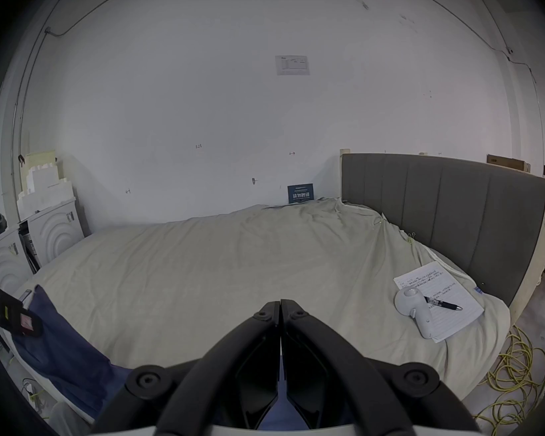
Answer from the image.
Give me the depth of the point at (199, 131). Tell me briefly. That's 111.2 centimetres.
Please determine how far apart the point at (219, 324) and the point at (287, 279) are. Tell me briefly. My estimate is 21.1 centimetres.
How far off is the point at (199, 131) from the point at (396, 291)? Tell me briefly. About 131.7 centimetres apart.
What's the as-the-crow-flies distance from the point at (376, 257) to the point at (143, 201)? Tell me briefly. ~148.5 centimetres
checking depth order, the point at (143, 201) or the point at (376, 257) nearer the camera? Tell me briefly. The point at (376, 257) is nearer.
Range to the point at (396, 291)? Tell me briefly. About 36.1 centimetres.
